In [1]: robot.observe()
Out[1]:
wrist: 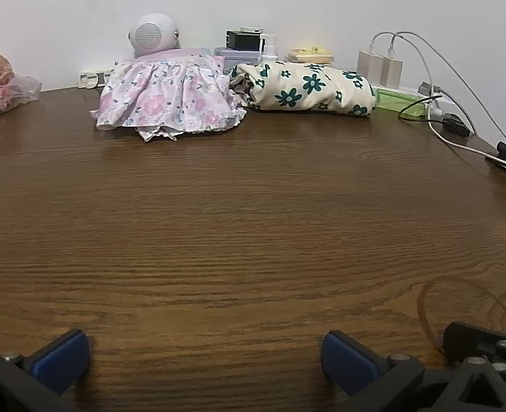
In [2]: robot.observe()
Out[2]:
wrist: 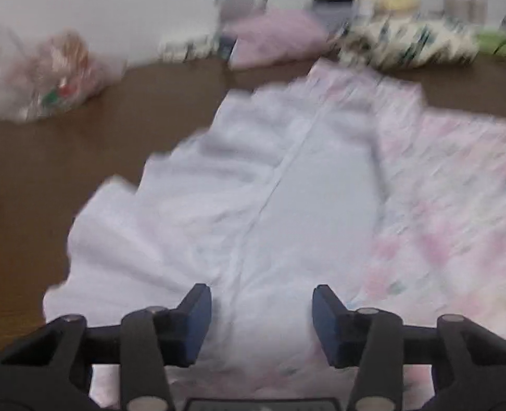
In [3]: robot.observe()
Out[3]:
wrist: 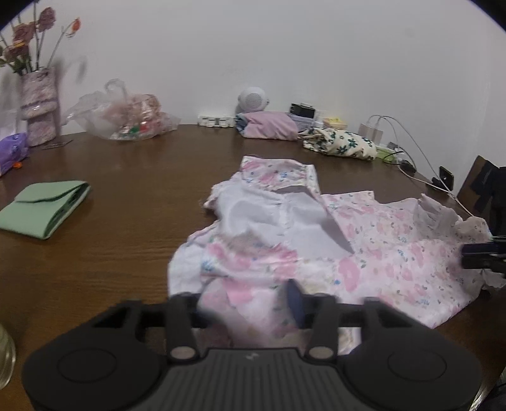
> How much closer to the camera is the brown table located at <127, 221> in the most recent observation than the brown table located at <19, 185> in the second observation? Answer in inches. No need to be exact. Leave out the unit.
4
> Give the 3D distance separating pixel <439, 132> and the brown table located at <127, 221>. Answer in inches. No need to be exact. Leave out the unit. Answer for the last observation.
49
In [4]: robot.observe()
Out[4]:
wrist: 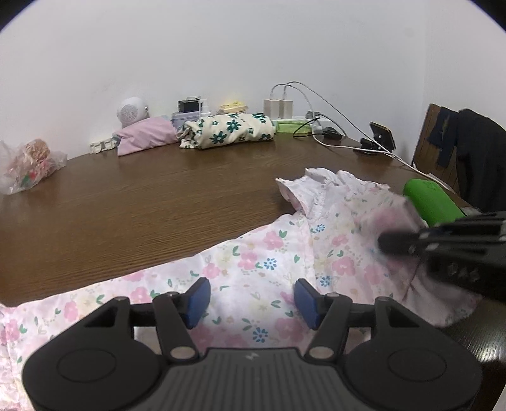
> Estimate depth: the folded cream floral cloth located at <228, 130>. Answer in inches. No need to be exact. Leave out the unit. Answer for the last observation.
18
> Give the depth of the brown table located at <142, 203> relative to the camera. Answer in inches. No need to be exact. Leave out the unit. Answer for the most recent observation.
11
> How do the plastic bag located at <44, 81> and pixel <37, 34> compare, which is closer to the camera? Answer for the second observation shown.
plastic bag located at <44, 81>
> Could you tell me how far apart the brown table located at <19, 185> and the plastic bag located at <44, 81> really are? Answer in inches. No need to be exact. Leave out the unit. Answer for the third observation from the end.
9
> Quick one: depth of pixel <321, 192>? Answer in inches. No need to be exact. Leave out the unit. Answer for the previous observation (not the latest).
14
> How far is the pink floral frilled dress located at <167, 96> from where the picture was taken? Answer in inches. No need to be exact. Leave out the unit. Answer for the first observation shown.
14
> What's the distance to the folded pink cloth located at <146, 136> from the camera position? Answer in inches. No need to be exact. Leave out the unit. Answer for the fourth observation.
19
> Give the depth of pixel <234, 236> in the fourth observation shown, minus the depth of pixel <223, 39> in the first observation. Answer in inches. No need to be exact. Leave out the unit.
-15
